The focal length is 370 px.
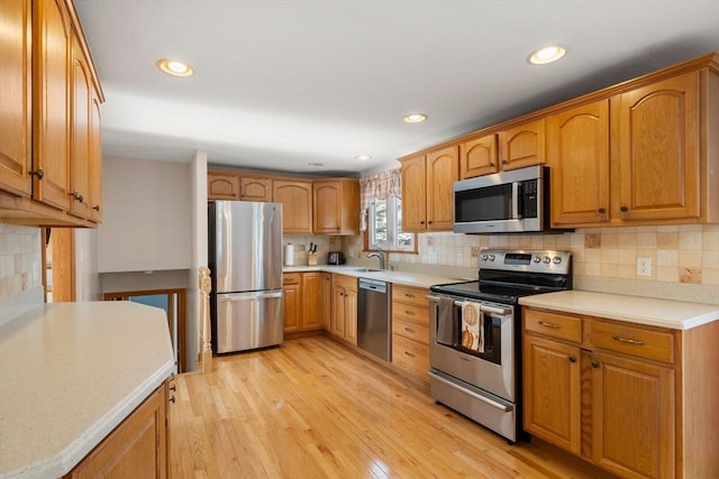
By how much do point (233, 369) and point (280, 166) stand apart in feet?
8.32

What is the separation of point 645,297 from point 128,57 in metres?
3.21

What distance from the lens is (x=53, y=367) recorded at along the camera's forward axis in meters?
1.08

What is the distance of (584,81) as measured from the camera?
226 cm

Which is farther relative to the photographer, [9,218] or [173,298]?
[173,298]

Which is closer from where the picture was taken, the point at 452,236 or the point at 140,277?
the point at 452,236

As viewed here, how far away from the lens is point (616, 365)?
182cm

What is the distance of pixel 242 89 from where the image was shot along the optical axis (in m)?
2.34

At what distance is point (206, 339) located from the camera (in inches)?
144

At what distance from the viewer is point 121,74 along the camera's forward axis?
213 centimetres

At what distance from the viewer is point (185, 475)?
1.96 m

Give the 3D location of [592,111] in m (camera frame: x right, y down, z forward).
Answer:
(1.38, -0.76, 2.18)

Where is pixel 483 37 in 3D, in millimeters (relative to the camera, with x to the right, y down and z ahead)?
(595, -970, 1767)

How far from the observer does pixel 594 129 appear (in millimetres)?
2174

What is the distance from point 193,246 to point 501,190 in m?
3.47

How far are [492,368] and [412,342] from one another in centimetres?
89

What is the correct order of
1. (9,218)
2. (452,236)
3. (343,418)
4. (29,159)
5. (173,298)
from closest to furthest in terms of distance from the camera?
(29,159), (9,218), (343,418), (452,236), (173,298)

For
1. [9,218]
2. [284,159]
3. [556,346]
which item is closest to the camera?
[9,218]

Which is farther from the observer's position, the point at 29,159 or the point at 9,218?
the point at 9,218

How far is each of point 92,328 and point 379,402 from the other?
6.68ft

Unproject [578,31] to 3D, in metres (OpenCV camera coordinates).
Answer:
(1.02, -0.97, 1.72)

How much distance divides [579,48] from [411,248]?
2610 millimetres

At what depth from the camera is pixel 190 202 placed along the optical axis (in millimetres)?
4773
